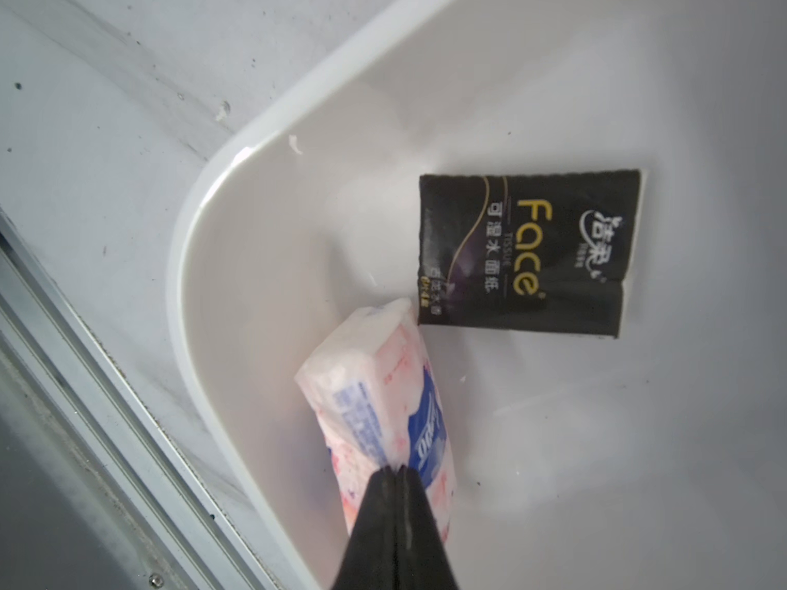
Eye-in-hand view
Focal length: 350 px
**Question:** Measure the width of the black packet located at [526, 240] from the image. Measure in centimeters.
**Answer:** 6.0 cm.

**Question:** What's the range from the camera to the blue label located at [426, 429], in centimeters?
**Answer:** 10.4 cm.

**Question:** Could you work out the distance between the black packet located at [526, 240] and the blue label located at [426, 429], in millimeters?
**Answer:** 60 mm.

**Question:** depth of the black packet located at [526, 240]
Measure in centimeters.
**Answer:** 10.1 cm.

